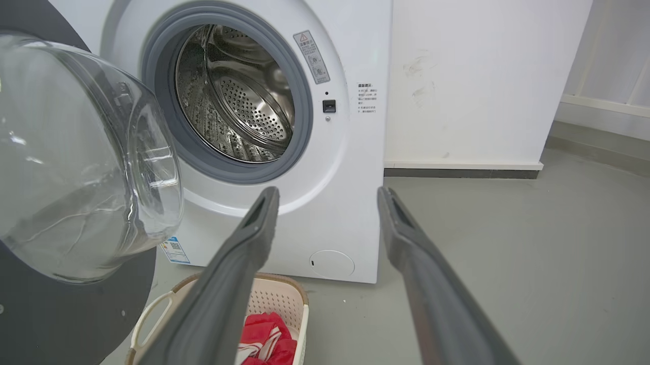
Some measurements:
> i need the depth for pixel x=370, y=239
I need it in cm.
55.9 cm
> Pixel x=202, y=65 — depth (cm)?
76.0 cm
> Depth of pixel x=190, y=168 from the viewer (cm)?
57.1 cm
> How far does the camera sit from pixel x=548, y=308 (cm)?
57.1 cm
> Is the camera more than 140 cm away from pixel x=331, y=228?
No
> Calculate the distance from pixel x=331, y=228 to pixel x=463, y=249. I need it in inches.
18.0 in
